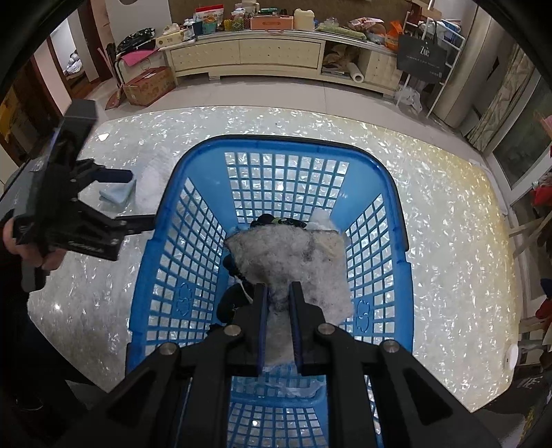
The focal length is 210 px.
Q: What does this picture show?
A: It shows a view from above of a blue basket with grey and black fabric inside, on a round table in a cluttered room, with dark gripper jaws in the foreground.
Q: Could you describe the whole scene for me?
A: A blue plastic basket holding some grey and black fabric sits on a round, pale table, with dark gripper jaws reaching in from the bottom. On the left, a hand holds another black gripper-like device near some small cloths. Behind the table, a long cream cabinet with assorted items on top stands against the wall.
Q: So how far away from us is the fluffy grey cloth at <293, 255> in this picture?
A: 0.133 m.
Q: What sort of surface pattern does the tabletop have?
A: It has a pale, mottled, speckled pattern.
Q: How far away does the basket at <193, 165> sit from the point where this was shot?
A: Looks like 0.160 m.
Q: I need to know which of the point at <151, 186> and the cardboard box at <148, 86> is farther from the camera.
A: The cardboard box is deeper.
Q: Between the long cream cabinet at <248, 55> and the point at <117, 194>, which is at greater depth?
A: The long cream cabinet is farther.
